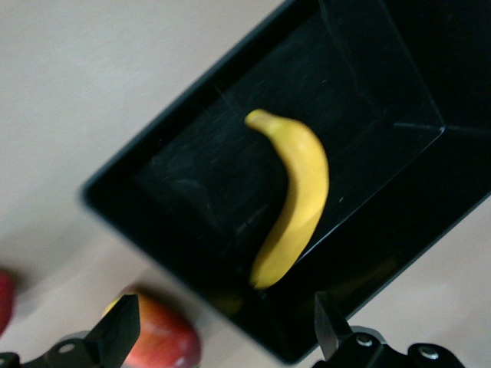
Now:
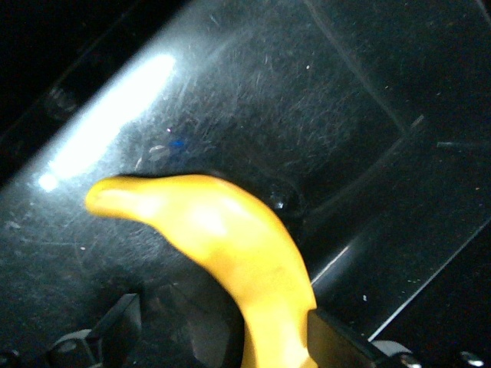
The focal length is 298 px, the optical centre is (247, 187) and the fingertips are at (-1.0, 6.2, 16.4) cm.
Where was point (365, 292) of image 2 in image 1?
[343, 195]
